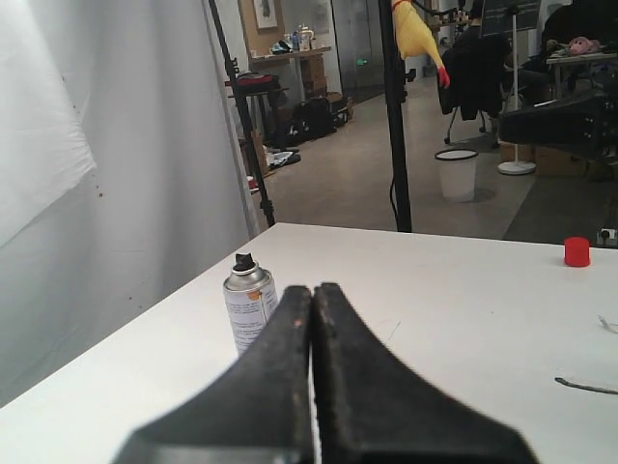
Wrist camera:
What's the distance to pixel (285, 159) from the camera position?
Around 488.7 centimetres.
What's the distance to the small red cap @ (576, 251) from the camera position?
Around 71.6 centimetres.
What's the distance to the can @ (249, 311) from the camera position?
Around 53.4 centimetres.
What's the distance to pixel (146, 87) from the camera position?
Around 111.9 centimetres.
What's the distance to pixel (585, 234) from the camera position?
Around 250.6 centimetres.
What's the distance to pixel (587, 61) from the camera position?
Around 324.6 centimetres.
Which is at less depth: pixel (528, 349) or pixel (108, 40)?
Pixel (528, 349).
